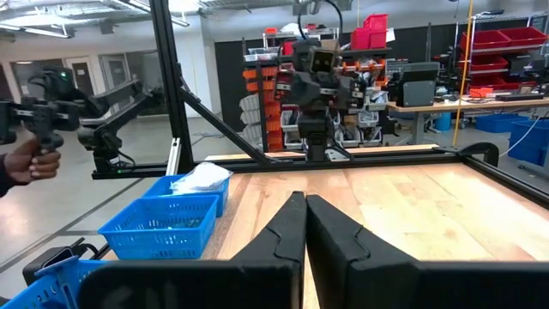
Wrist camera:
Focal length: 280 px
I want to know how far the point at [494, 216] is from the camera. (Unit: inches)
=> 17.8 in
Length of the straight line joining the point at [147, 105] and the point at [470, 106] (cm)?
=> 206.6 cm
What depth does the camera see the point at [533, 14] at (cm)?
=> 360.1 cm
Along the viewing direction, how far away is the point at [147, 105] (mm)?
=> 771 mm
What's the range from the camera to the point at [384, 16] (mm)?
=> 1892 mm
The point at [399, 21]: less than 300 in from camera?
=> yes
